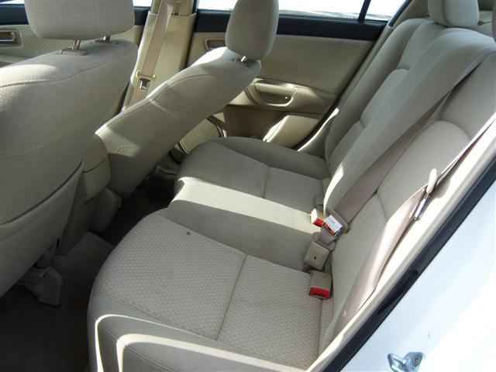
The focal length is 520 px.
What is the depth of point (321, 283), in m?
1.137
